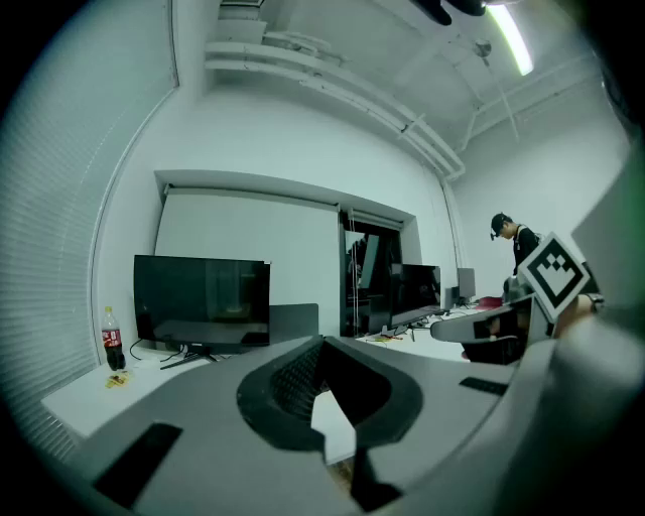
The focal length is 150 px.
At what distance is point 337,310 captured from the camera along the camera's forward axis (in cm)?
108.0

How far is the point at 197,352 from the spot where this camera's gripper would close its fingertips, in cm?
83.9

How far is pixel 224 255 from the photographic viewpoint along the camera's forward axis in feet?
2.766

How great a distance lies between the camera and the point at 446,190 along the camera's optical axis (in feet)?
6.497

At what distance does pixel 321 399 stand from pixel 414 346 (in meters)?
0.599

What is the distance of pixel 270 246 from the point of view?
3.163 feet

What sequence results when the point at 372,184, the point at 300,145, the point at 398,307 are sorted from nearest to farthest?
the point at 398,307 < the point at 300,145 < the point at 372,184

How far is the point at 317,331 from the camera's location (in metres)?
0.788

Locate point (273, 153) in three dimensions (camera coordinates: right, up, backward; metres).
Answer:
(-0.345, 0.748, -0.917)

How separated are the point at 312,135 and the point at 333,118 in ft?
1.571

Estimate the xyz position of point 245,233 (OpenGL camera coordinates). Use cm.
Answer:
(-49.7, 17.2, -91.1)

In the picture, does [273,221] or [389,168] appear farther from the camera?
[389,168]

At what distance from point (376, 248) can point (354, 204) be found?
0.540 m

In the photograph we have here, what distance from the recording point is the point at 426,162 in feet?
6.154

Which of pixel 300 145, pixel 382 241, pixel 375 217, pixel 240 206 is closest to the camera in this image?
pixel 240 206

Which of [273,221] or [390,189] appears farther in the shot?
[390,189]

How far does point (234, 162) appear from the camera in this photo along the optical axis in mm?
797

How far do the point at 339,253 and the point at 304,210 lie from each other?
418 millimetres

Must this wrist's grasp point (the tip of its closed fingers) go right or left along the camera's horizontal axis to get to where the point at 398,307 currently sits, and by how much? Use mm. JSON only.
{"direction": "right", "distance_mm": 430}

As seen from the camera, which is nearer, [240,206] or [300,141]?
[240,206]

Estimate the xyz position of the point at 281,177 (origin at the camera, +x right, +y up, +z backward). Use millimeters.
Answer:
(-269, 539, -911)

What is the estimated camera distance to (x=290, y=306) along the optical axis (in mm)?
747

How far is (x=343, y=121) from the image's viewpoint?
4.249 feet

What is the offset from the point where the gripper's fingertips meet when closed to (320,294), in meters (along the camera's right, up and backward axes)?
(-0.020, -0.192, -0.940)

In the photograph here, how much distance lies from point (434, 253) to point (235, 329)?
1933 mm

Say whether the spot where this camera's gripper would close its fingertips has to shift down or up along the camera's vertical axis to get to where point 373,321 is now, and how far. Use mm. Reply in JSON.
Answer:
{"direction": "down", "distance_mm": 352}

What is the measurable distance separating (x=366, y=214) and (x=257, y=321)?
4.089 ft
